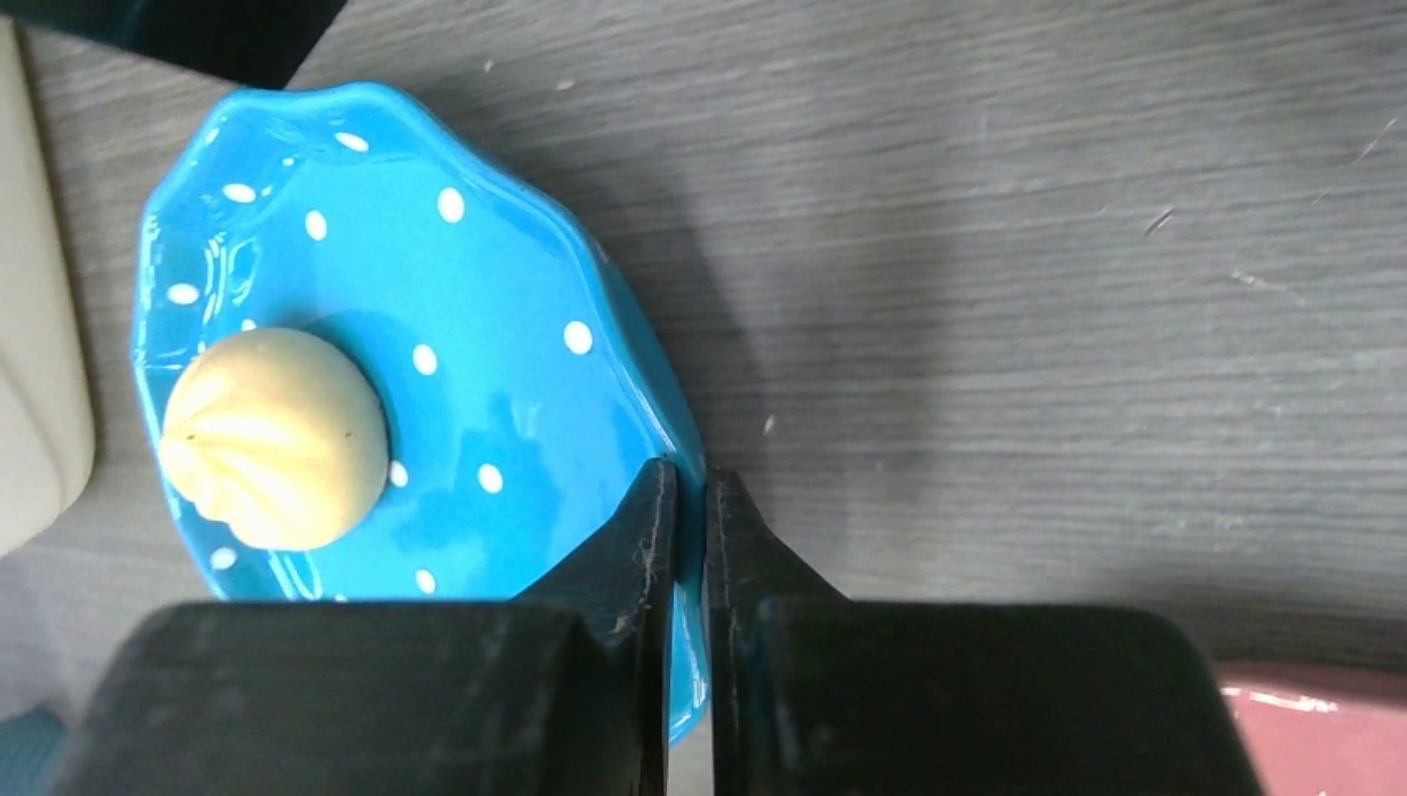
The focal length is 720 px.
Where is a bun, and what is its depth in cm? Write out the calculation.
Pixel: (274, 435)
Edges: (225, 523), (336, 349)
Size in the image = √((336 − 225)² + (523 − 349)²) = 206 px
Physical size ≈ 5.1 cm
Distance from the camera = focal length × physical size / size in the image = 720 × 5.1 / 206 = 17.8 cm
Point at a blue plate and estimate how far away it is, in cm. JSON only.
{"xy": [498, 284], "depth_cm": 16.5}
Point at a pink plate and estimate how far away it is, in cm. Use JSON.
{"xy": [1311, 738], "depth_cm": 13.2}
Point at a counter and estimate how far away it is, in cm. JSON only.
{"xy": [1027, 249], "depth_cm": 13.6}
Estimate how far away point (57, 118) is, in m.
0.234
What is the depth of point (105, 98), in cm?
22.3
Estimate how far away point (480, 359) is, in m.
0.173
